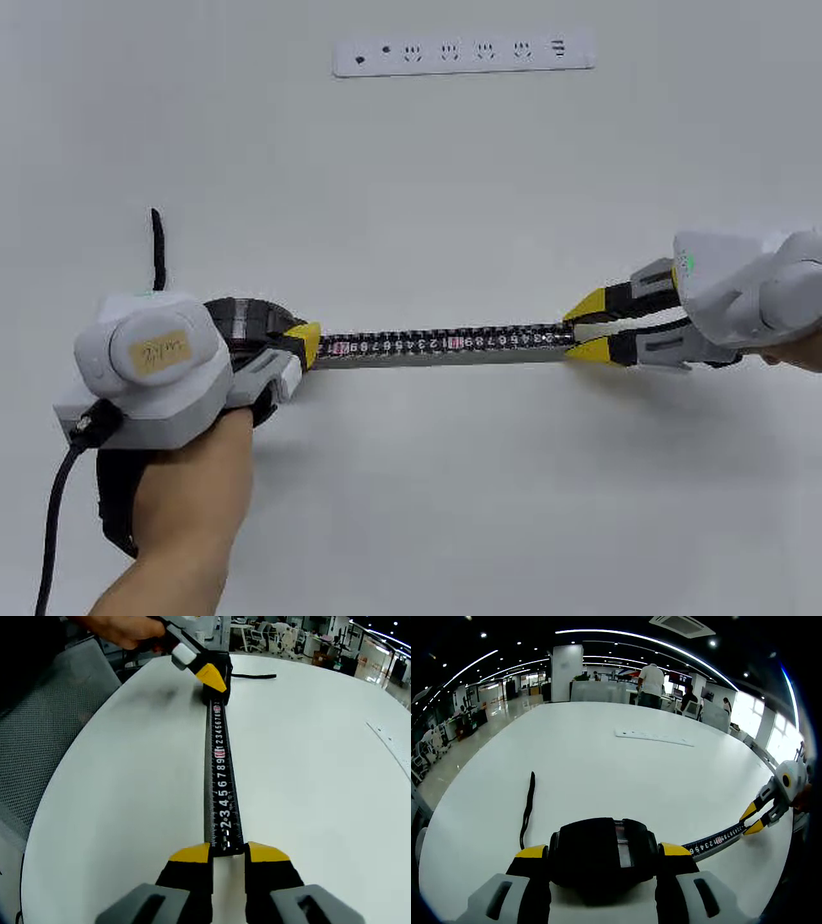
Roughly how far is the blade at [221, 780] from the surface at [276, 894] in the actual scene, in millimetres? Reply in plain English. The distance is about 121 mm.
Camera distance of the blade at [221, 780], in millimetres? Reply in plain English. I'd estimate 167 mm.
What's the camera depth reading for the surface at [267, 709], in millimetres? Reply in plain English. The depth is 278 mm.
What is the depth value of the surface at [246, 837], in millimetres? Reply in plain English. Its depth is about 142 mm.
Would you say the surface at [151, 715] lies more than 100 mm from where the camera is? yes
